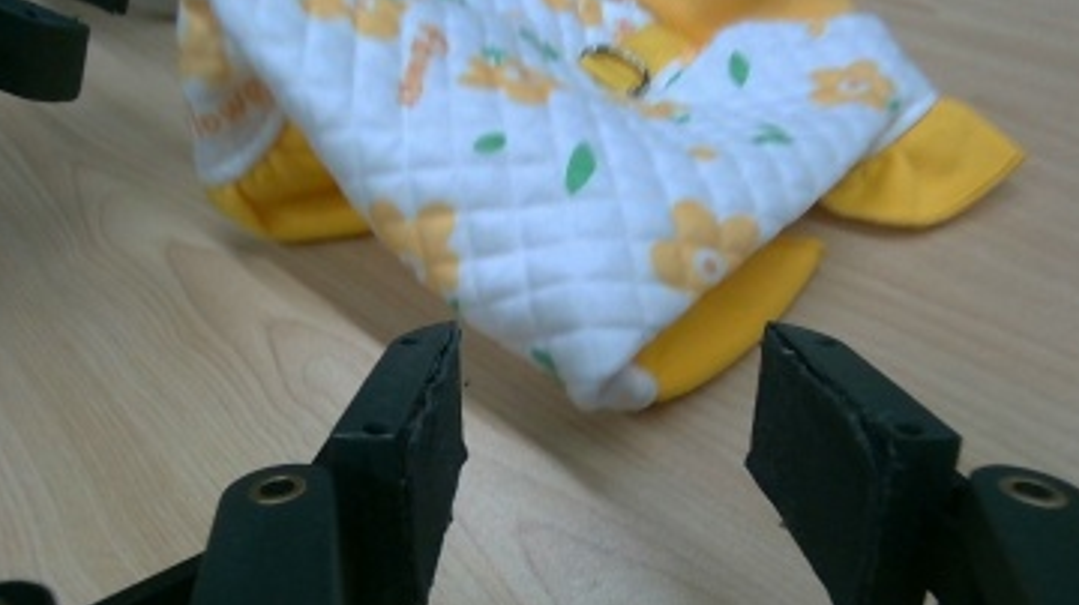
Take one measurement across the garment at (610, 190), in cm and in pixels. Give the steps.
True size ~ 23.3 cm
Edge pixels: (208, 190), (987, 190)
Size in pixels = 987 - 208 = 779 px
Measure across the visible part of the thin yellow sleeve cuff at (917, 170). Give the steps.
True size ~ 2.8 cm
Edge pixels: (893, 141), (951, 213)
Size in pixels = sqrt((951 - 893)**2 + (213 - 141)**2) = 92 px
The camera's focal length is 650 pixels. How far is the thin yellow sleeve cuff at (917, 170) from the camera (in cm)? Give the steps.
Depth = focal length * true size / size in pixels = 650 * 2.8 / 92 = 19.8 cm
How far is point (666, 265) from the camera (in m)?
0.144
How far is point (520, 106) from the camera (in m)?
0.156
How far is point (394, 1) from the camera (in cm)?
16.8
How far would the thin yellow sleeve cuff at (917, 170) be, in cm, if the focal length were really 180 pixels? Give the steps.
Depth = focal length * true size / size in pixels = 180 * 2.8 / 92 = 5.5 cm
